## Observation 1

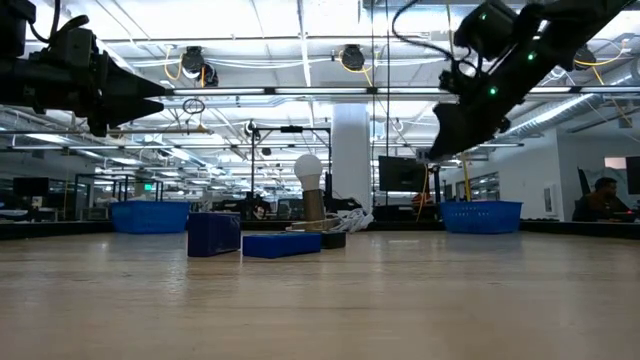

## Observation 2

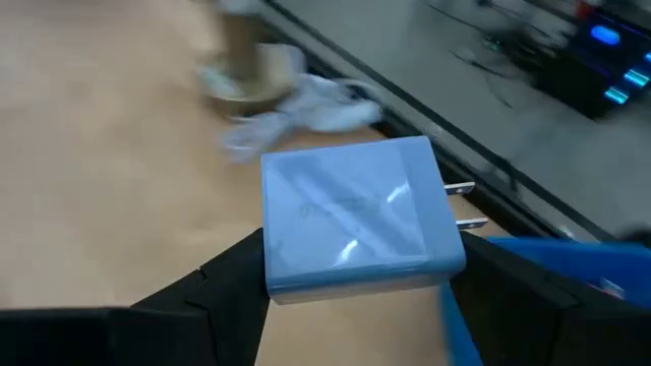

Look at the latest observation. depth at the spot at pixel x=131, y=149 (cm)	27.2
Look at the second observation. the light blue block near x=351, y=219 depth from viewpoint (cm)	8.6
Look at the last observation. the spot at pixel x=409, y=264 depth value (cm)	8.1
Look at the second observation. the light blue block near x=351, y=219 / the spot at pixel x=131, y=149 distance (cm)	25.4
